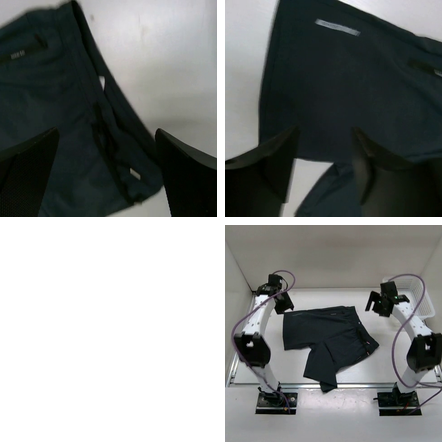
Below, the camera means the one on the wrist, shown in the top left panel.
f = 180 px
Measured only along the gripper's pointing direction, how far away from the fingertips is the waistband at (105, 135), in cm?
8.5 centimeters forward.

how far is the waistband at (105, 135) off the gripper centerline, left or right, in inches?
Estimate: 0.4 inches to the left.

